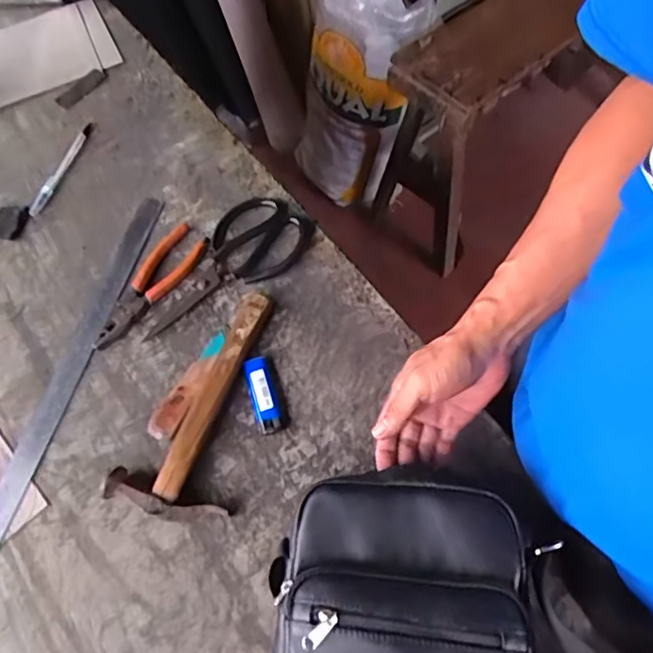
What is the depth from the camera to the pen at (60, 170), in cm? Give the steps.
Opposite edges: (90, 123), (31, 217)
Physical size across the line of sight: about 13.7 cm
Apparent size = sqrt((90 - 31)^2 + (217 - 123)^2) = 111 px
Focal length: about 560 px
Depth = focal length * physical size / apparent size = 560 * 13.7 / 111 = 69.1 cm
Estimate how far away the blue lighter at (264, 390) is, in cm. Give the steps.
Opposite edges: (254, 357), (274, 432)
Physical size across the line of sight: about 7.8 cm
Apparent size = sqrt((274 - 254)^2 + (432 - 357)^2) = 78 px
Depth = focal length * physical size / apparent size = 560 * 7.8 / 78 = 56.0 cm
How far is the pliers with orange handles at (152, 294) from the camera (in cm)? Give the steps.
Opposite edges: (205, 236), (105, 349)
Physical size across the line of sight: about 16.5 cm
Apparent size = sqrt((205 - 105)^2 + (349 - 236)^2) = 151 px
Depth = focal length * physical size / apparent size = 560 * 16.5 / 151 = 61.2 cm
